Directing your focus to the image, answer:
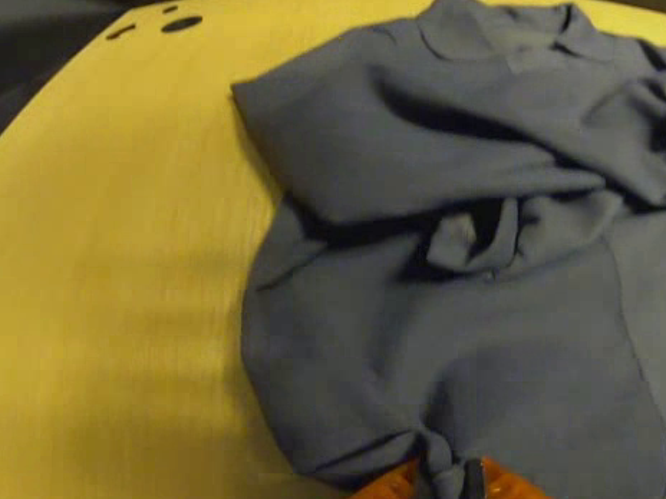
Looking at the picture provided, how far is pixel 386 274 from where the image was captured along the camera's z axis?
220 mm

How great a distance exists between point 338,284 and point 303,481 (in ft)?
0.341

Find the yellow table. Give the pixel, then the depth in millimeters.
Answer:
(82, 313), 237 millimeters

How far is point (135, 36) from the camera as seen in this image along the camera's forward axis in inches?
19.71

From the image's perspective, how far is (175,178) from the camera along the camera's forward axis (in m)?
0.304

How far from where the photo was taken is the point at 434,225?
228mm

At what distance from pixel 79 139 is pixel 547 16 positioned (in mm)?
507

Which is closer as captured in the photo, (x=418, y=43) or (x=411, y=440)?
(x=411, y=440)

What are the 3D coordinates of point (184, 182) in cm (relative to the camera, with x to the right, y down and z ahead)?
(-10.2, -5.1, 29.9)

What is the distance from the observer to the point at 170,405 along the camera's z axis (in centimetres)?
19.5

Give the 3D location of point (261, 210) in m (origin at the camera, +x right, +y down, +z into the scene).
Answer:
(-0.043, -0.026, 0.271)

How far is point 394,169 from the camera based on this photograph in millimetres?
238

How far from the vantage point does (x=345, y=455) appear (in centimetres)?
15.6

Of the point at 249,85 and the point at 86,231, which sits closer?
the point at 86,231

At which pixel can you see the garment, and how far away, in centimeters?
(538,300), 19.9 centimeters

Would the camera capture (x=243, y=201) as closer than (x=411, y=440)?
No

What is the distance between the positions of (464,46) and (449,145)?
0.212 meters

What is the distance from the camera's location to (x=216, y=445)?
0.180 meters

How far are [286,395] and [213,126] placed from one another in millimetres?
248

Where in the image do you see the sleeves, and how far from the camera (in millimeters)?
[481,142], 239 millimeters
